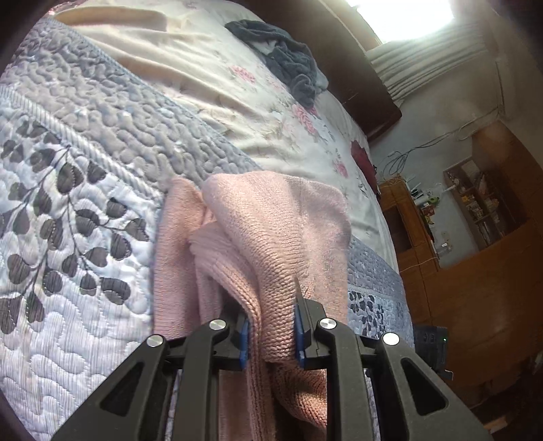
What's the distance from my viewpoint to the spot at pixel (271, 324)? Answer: It's roughly 100 mm from the lens.
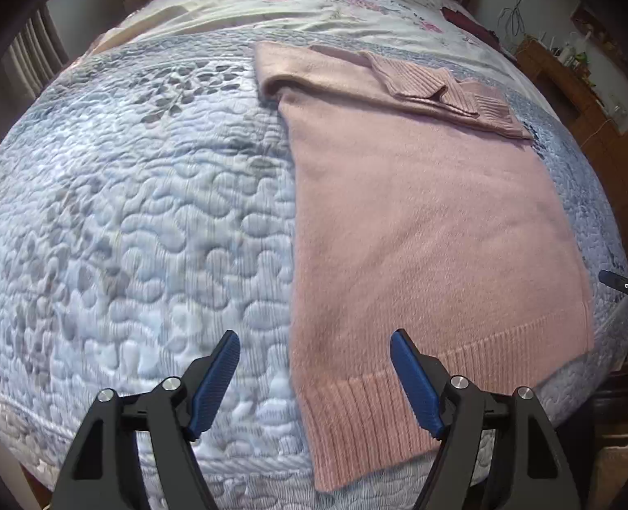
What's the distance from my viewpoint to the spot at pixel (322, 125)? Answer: It's roughly 231 mm from the lens.
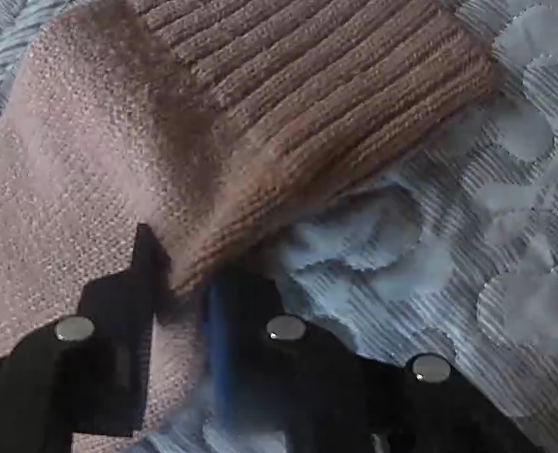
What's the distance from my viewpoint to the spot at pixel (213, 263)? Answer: It's roughly 100 mm from the lens.
